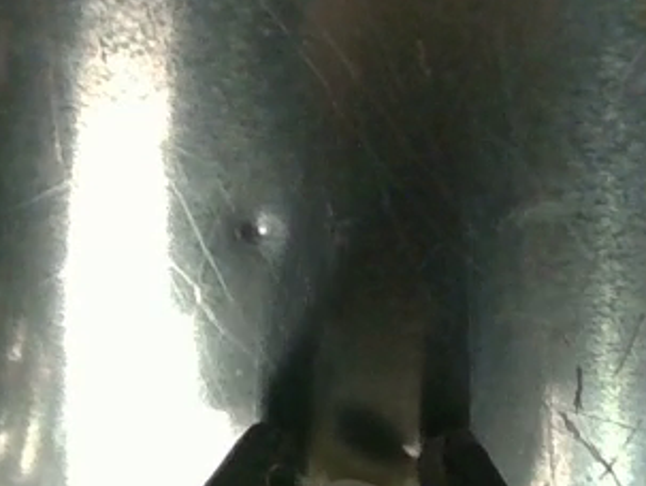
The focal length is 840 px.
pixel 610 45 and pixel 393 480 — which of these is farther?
pixel 393 480

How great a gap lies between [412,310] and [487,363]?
0.01 meters

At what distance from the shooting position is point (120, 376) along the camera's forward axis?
0.326 ft

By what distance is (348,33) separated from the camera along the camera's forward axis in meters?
0.08

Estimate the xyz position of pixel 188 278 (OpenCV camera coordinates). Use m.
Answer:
(-0.015, 0.004, 0.092)

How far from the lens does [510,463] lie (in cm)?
9.9

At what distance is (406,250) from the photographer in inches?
3.47

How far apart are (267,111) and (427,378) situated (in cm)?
3.5

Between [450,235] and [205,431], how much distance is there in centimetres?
3.9

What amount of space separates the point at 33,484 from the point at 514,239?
0.07 m

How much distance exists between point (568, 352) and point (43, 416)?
0.204 feet

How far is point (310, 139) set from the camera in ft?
0.28

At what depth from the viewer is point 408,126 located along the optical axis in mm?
82

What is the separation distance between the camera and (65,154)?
0.288 ft

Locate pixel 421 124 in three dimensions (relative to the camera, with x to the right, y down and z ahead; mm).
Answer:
(10, -12, 82)

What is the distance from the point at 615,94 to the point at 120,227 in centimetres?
5.3

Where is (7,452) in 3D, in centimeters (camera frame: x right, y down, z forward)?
(-3.9, 2.6, 10.6)

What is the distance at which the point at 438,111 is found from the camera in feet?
0.27

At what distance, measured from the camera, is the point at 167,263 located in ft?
0.30

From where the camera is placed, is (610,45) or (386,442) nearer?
(610,45)

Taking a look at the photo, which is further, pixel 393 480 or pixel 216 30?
pixel 393 480
